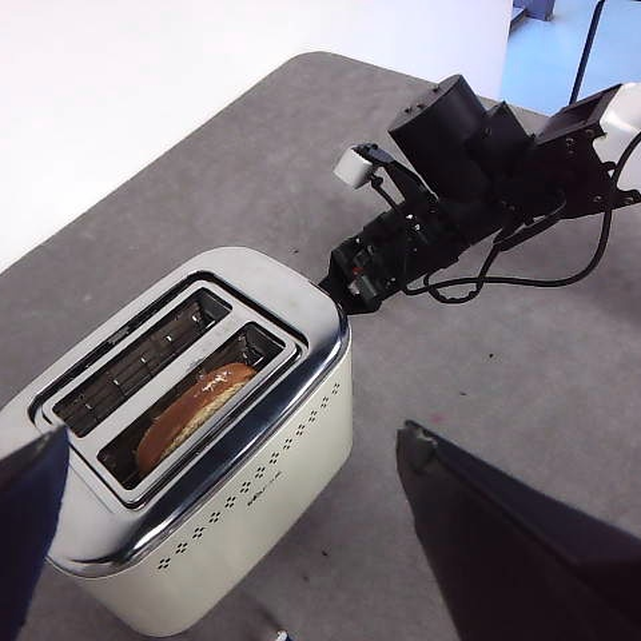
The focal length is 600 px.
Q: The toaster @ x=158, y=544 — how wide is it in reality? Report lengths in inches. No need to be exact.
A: around 10 inches
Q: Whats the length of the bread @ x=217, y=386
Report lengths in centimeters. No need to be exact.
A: around 10 centimeters
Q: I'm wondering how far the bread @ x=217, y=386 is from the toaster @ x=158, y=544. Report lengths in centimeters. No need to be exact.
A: around 10 centimeters
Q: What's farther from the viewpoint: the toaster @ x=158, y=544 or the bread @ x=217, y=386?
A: the bread
